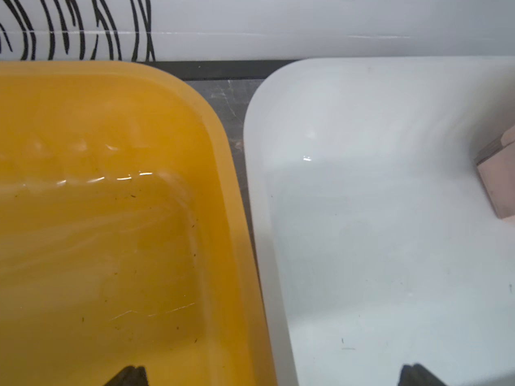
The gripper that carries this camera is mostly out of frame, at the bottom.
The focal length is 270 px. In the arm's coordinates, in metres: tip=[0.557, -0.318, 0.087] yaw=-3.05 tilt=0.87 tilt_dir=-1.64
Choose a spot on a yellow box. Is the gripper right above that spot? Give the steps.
Yellow box: pixel (52, 103)
Spot straight below the gripper: (269, 375)
Error right in the image ≈ -0.105 m
Error up in the image ≈ 0.111 m
Image right, in the arm's axes = (cos(yaw), sin(yaw)) = (cos(-3.05), sin(-3.05)) = (-0.996, -0.091)
Image up, in the arm's axes = (-sin(yaw), cos(yaw)) = (0.091, -0.996)
Move = error right · image right + error up · image up = -0.105 · (-0.996, -0.091) + 0.111 · (0.091, -0.996) = (0.115, -0.101) m
Goal = tip + move = (0.557, -0.318) + (0.115, -0.101) = (0.672, -0.419) m
Distance to move = √(0.115² + (-0.101)²) = 0.153 m
Lined up (within 0.02 m)? 0.153 ≥ 0.02, so no
